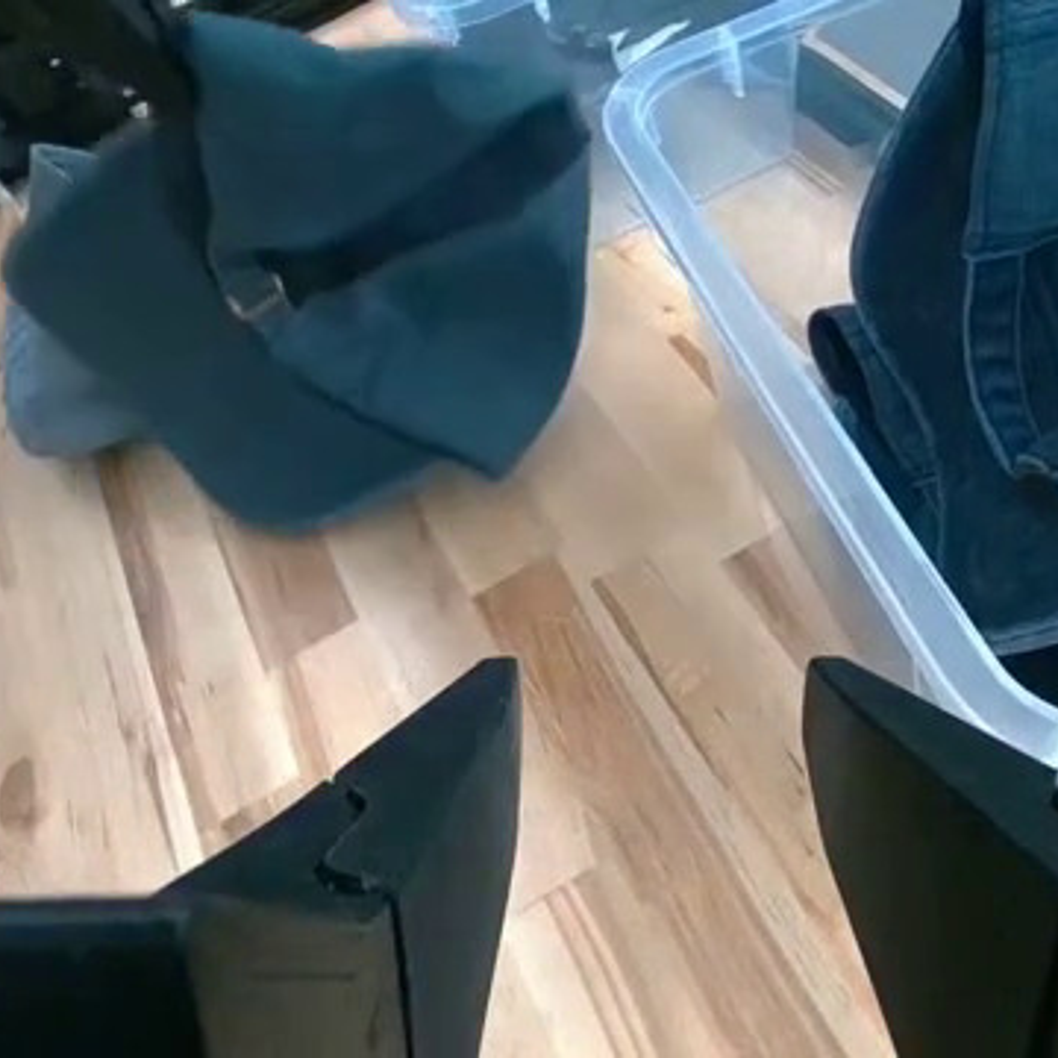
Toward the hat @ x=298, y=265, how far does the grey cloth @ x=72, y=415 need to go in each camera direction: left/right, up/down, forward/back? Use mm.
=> 129 right, 46 up, 81 back
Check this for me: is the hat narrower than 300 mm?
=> Yes.
